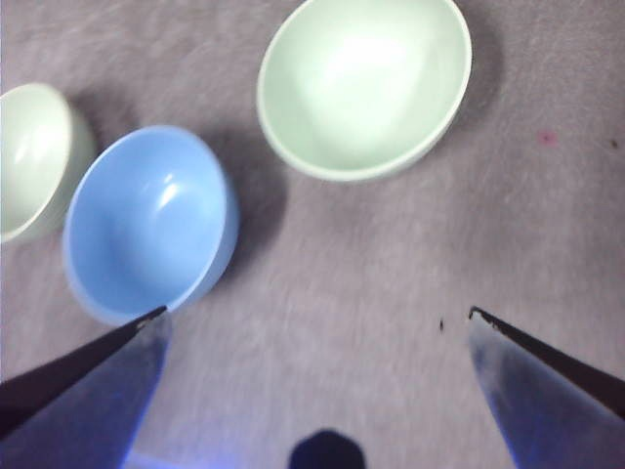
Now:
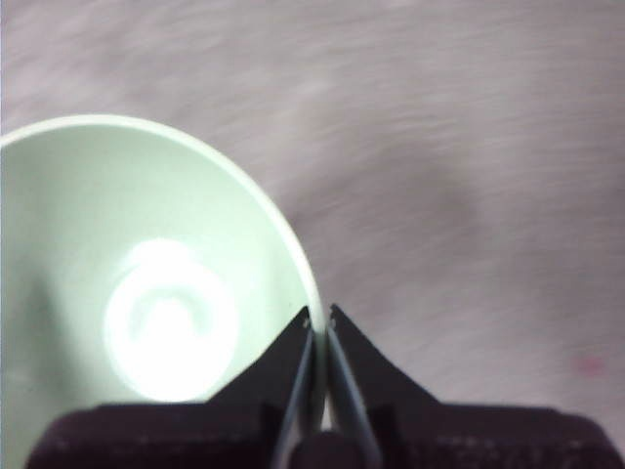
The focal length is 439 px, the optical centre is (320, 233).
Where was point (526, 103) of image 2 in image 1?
out of view
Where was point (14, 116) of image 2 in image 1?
out of view
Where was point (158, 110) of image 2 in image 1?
out of view
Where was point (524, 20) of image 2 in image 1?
out of view
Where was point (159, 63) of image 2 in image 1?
out of view
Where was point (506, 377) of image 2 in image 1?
[475, 154]
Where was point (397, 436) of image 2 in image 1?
on the gripper
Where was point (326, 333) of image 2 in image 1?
on the gripper
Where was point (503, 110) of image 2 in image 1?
out of view
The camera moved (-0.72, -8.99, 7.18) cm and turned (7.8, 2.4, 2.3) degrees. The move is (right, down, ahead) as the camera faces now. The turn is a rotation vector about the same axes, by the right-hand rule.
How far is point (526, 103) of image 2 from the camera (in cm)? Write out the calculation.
In image 1: out of view, so can't triangulate
Depth ≈ 27.0 cm
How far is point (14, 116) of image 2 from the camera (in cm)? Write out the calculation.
In image 1: out of view, so can't triangulate
Depth ≈ 43.0 cm
